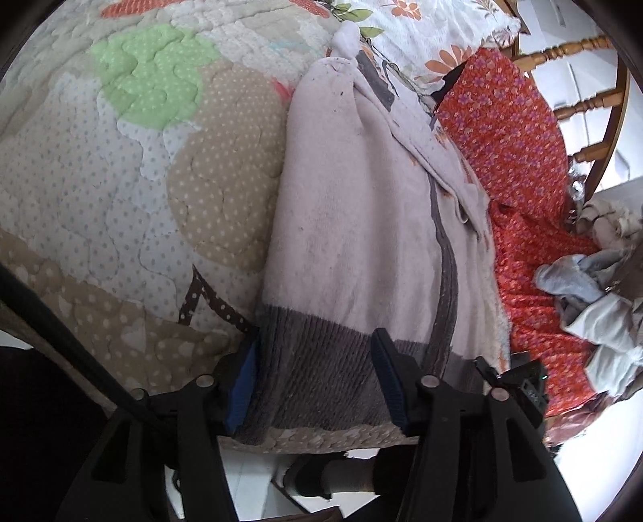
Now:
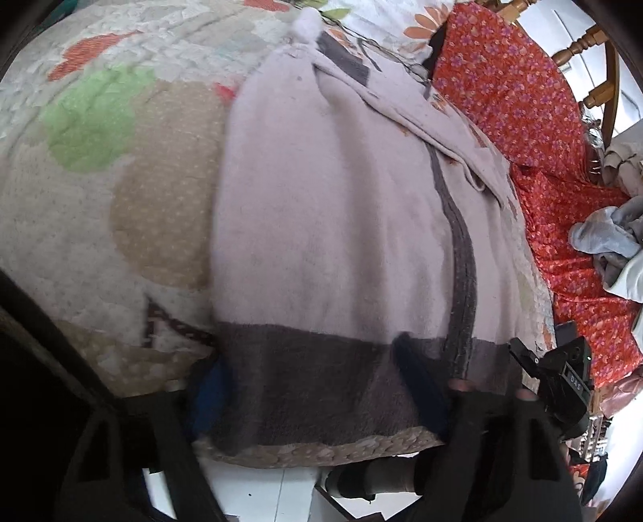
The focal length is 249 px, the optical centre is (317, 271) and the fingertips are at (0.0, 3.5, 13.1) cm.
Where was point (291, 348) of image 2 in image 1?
[320, 337]
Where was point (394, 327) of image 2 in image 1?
[398, 328]
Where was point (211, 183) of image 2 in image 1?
[270, 175]
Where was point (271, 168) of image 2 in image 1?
[322, 175]
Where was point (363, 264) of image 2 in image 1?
[381, 272]
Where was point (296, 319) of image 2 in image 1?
[328, 311]
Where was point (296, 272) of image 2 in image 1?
[332, 271]
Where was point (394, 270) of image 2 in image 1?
[402, 281]
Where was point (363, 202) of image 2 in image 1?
[384, 220]
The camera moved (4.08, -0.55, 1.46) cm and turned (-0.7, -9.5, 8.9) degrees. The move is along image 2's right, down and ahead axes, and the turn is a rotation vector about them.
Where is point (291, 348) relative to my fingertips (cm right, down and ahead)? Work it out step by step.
Same point in image 1: (320, 337)
Lens distortion: small
Without the rotation = (320, 337) rotated by (0.7, 9.5, -8.9) degrees = (372, 330)
Parallax in x = 372 - 291 = 81 px
Pixels from centre = 372 - 317 = 55 px
Depth = (focal length * move right - pixels from centre * move ahead) / parallax = (249 * 4.08 - 55 * 1.46) / 81 = (1015.92 - 80.3) / 81 = 935.62 / 81 = 11.6 cm
Right of the camera ~ -1.2 cm
Down from the camera ~ 3.8 cm
From the fingertips = (right, down, depth) - fingertips = (-1.2, 3.8, 11.6) - (0.0, 3.5, 13.1) = (-1.2, 0.3, -1.5) cm
Between the fingers? yes
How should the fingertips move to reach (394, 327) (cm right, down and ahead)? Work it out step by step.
Same point in image 1: (398, 328)
Lens distortion: small
Without the rotation = (398, 328) rotated by (0.7, 9.5, -8.9) degrees = (455, 311)
Parallax in x = 455 - 394 = 61 px
Pixels from centre = 455 - 317 = 138 px
Depth = (focal length * move right - pixels from centre * move ahead) / parallax = (249 * 4.08 - 138 * 1.46) / 61 = (1015.92 - 201.48) / 61 = 814.44 / 61 = 13.4 cm
Right of the camera ~ 4.3 cm
Down from the camera ~ 3.2 cm
From the fingertips = (right, down, depth) - fingertips = (4.3, 3.2, 13.4) - (0.0, 3.5, 13.1) = (4.3, -0.3, 0.3) cm
Between the fingers? maybe
